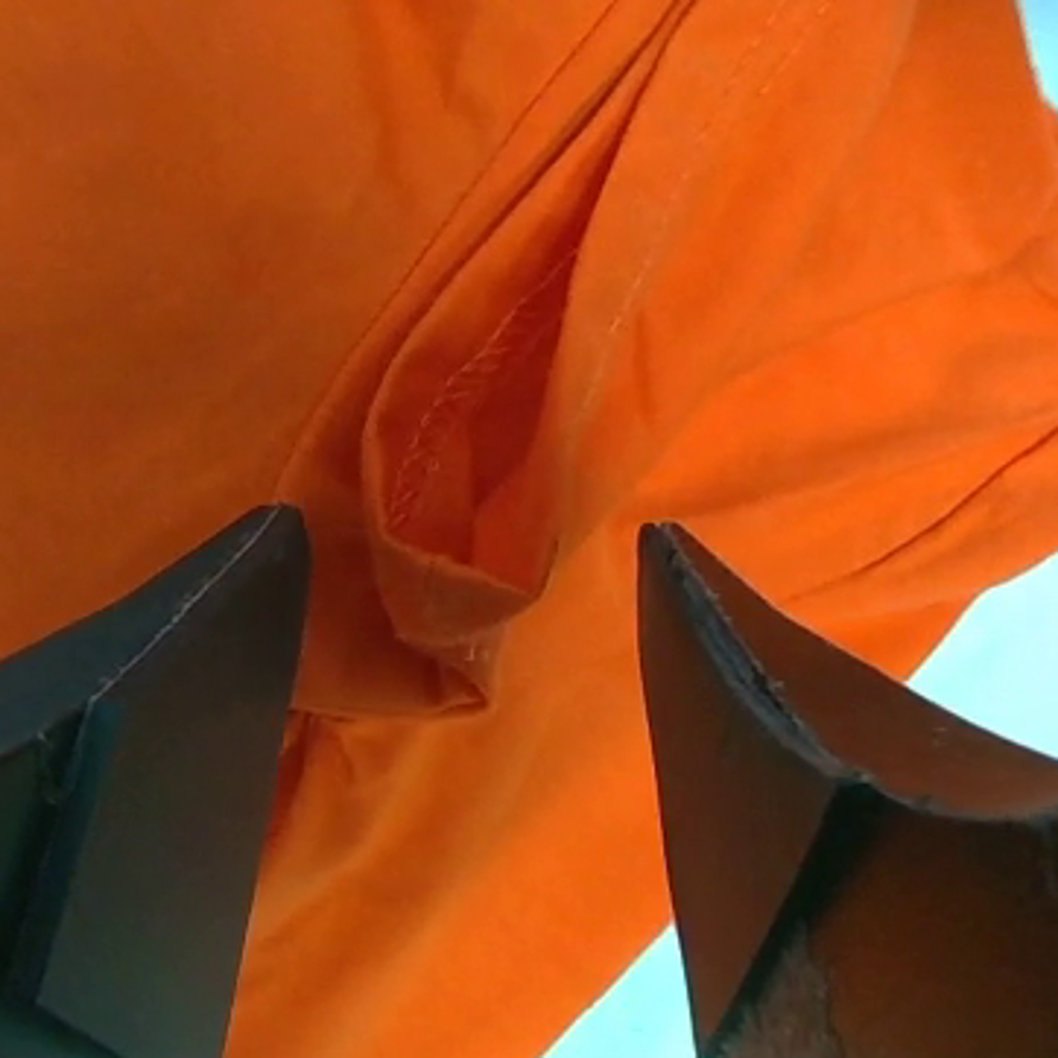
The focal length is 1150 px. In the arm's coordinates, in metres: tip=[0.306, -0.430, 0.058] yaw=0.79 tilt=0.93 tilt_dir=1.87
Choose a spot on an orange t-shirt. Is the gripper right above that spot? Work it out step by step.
Orange t-shirt: at (483, 130)
Spot straight below the gripper: (457, 542)
Offset right in the image ≈ 0.014 m
Offset up in the image ≈ 0.057 m
Image right, in the arm's axes = (cos(yaw), sin(yaw)) = (cos(0.79), sin(0.79)) = (0.704, 0.710)
Image up, in the arm's axes = (-sin(yaw), cos(yaw)) = (-0.710, 0.704)
Move = offset right × image right + offset up × image up = 0.014 × (0.704, 0.710) + 0.057 × (-0.710, 0.704) = (-0.031, 0.050) m
New position = tip + move = (0.306, -0.430) + (-0.031, 0.050) = (0.275, -0.380) m
Length of the move = √((-0.031)² + 0.050²) = 0.059 m
Lined up (within 0.02 m)? 0.059 ≥ 0.02, so no
